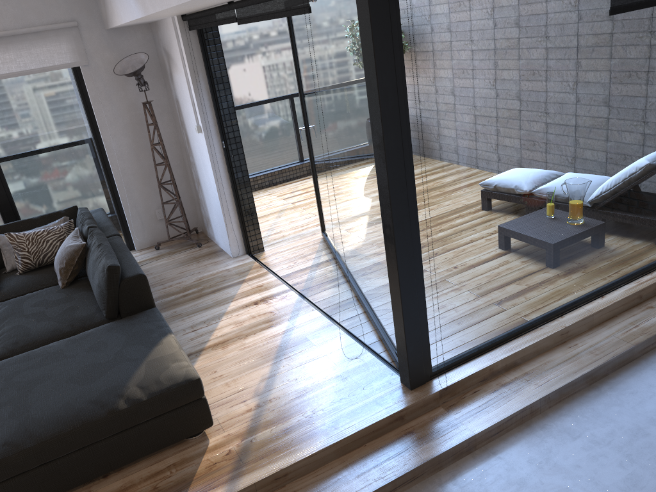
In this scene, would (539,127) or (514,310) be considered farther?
(514,310)

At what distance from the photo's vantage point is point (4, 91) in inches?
192

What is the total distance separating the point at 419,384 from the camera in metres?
3.05

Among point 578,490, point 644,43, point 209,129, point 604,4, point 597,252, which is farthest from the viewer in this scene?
point 209,129

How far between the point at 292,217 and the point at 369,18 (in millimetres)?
3825

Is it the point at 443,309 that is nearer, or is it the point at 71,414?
the point at 71,414

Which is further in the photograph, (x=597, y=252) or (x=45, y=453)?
(x=597, y=252)

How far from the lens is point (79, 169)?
534 centimetres

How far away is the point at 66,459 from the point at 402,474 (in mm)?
1556

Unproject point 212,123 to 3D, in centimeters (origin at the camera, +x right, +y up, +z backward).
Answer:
(-96, 109, -473)

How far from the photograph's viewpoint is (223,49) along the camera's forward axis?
40060 mm

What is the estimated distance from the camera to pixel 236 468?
2.69 m

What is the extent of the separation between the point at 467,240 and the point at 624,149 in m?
1.23

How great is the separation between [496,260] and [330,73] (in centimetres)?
150

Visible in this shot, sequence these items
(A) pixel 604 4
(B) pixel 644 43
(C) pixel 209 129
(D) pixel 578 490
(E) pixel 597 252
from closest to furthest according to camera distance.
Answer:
(D) pixel 578 490 → (A) pixel 604 4 → (B) pixel 644 43 → (E) pixel 597 252 → (C) pixel 209 129

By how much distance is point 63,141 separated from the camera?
17.1 feet

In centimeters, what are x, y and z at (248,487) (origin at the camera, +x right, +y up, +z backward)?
(-36, -106, -259)

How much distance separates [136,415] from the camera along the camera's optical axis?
2714mm

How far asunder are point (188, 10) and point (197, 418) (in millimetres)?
2624

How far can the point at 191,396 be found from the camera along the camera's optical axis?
283 centimetres

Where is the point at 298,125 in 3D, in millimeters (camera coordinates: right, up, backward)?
(-378, 1673, -7373)

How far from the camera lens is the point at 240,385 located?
3307 mm

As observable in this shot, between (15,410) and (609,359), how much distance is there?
313 centimetres
